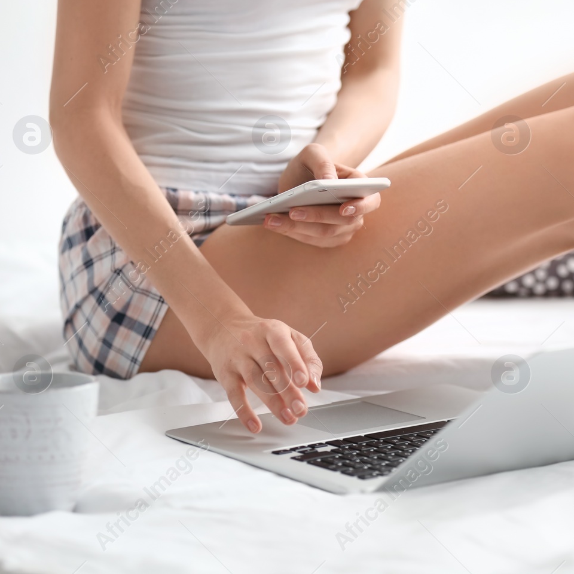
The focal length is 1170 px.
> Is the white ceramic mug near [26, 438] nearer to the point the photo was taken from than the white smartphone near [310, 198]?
Yes.
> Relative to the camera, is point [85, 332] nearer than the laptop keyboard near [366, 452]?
No.
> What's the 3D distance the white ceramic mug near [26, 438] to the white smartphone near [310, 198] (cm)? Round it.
Somewhere around 35 centimeters.
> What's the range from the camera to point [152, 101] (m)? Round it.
Somewhere near 1.23 meters.
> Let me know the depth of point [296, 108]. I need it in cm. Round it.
It's roughly 129 centimeters from the lens.
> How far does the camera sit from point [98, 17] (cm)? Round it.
About 111 centimeters from the camera.
